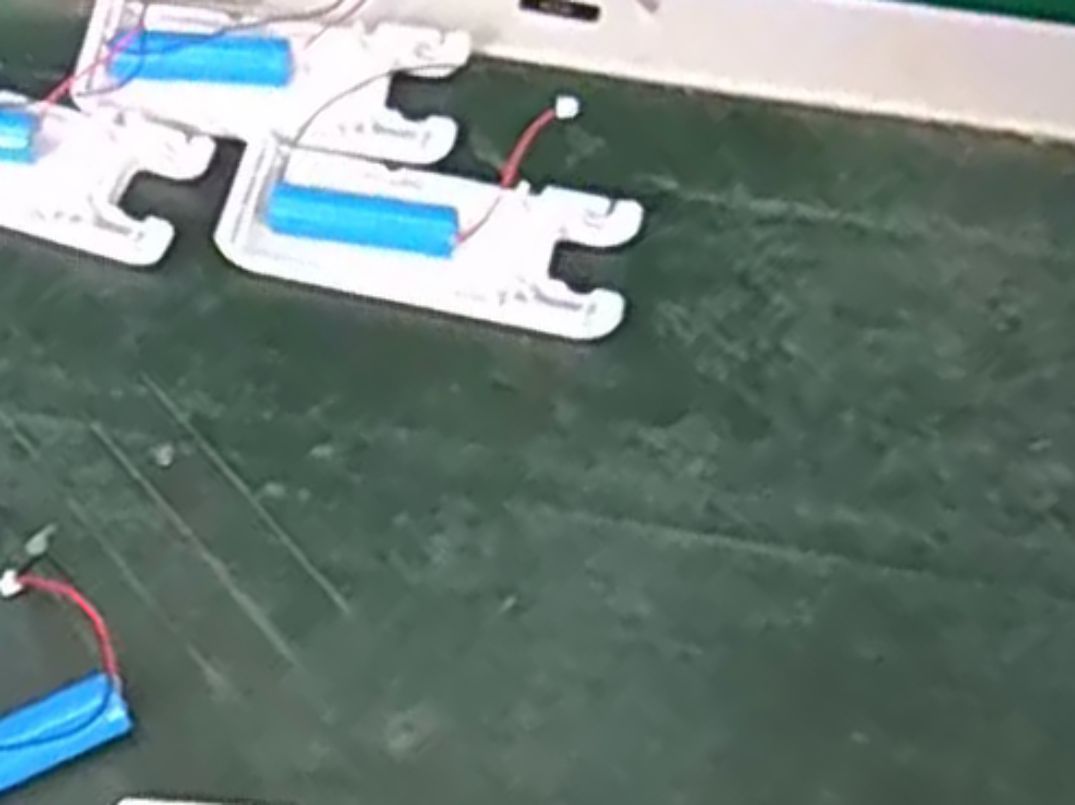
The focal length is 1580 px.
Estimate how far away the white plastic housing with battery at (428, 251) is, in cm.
41.8
